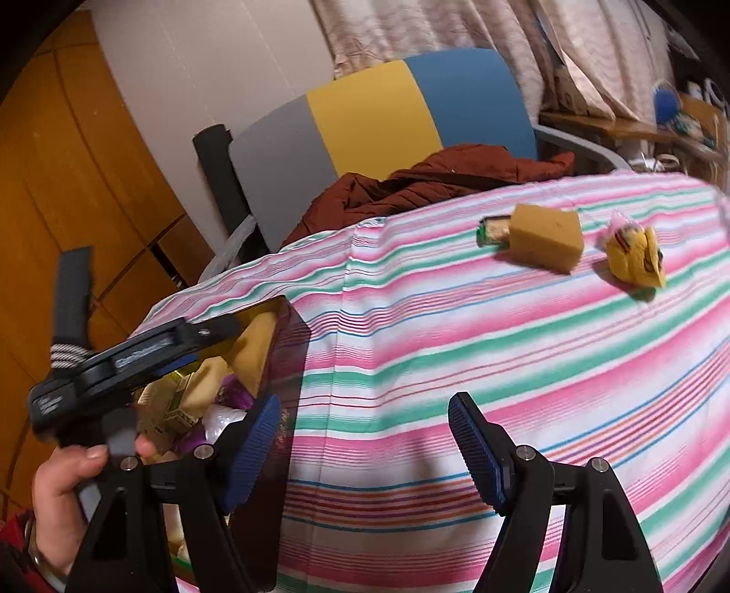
Between the surface at column 356, row 360 and the surface at column 231, row 165, how far is it? Roughly is fine. Write numbers in words. -> One thousand one hundred twenty millimetres
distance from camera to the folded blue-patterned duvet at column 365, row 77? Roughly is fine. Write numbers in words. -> Folded blue-patterned duvet not visible
which one is more distant the surface at column 178, row 196 or the surface at column 534, row 261 -> The surface at column 178, row 196
depth of the green packet at column 492, row 227
Roughly is fine. Write numbers in words. -> Two hundred ninety-six millimetres
Find a tan sponge and give the pixel. -> column 545, row 236
